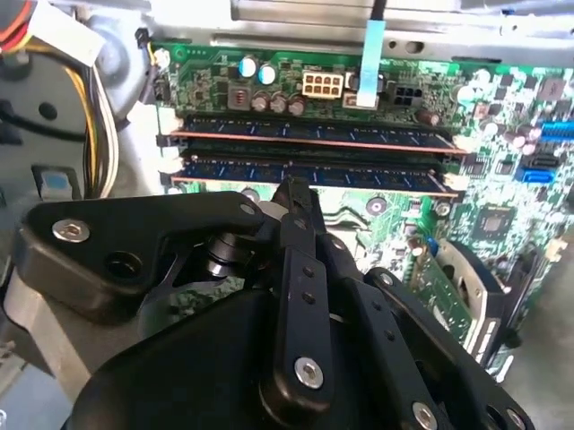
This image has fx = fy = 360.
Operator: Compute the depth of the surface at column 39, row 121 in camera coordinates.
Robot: Its depth is about 19.9cm.
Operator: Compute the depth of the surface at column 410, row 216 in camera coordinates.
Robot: Its depth is about 21.1cm.
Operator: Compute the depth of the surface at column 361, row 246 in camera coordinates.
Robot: Its depth is about 22.0cm.
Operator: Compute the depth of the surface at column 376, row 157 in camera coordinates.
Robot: Its depth is about 18.8cm.
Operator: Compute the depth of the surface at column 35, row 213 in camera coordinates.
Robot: Its depth is about 6.8cm.
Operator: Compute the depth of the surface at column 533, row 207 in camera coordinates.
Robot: Its depth is about 20.6cm.
